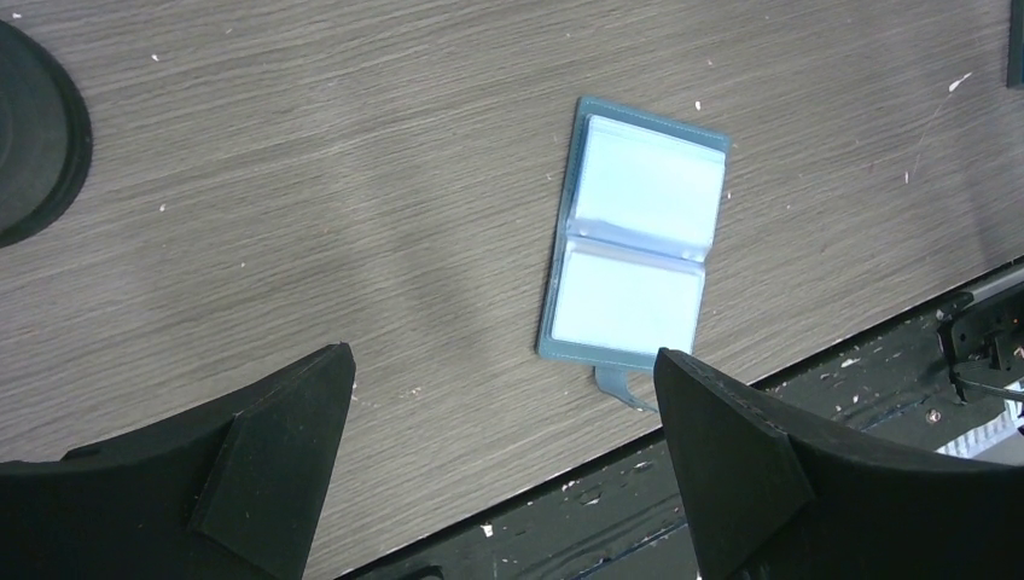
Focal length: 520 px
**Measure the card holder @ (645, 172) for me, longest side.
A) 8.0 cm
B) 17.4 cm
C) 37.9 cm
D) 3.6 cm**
B

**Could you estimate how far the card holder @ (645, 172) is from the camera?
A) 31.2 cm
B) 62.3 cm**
A

